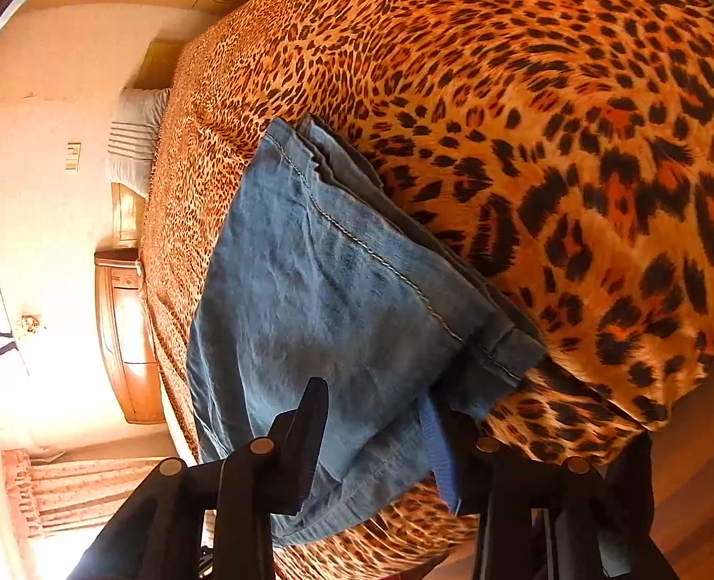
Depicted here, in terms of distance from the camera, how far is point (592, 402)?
8.2 centimetres

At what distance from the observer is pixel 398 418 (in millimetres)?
136

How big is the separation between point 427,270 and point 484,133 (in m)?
0.06

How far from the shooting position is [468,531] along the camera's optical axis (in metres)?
0.12

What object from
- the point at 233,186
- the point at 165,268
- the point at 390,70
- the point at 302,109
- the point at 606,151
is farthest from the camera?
the point at 165,268

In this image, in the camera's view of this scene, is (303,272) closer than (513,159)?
No

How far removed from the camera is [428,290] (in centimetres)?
11.4

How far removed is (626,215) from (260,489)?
5.24 inches

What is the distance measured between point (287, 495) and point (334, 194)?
12.6 centimetres

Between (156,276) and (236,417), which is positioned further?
(156,276)

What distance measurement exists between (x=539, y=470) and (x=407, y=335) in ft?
0.24

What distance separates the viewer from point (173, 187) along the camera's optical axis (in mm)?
583

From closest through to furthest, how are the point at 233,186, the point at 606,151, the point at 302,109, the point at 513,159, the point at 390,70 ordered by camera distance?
the point at 606,151 → the point at 513,159 → the point at 390,70 → the point at 302,109 → the point at 233,186

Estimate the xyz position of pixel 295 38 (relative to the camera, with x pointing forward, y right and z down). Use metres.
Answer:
(0.210, -0.056, -0.226)

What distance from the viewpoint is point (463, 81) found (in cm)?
10.9

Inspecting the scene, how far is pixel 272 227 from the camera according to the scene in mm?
198

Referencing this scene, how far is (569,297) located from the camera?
0.288 feet

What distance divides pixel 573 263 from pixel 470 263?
40mm

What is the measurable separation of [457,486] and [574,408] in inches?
2.28

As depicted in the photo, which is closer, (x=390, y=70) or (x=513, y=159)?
(x=513, y=159)

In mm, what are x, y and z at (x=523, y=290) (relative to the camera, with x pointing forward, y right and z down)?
(100, 59, 0)

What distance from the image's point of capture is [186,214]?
0.47 metres

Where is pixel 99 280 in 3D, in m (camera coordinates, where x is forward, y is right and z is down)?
(1.425, -1.568, -0.079)
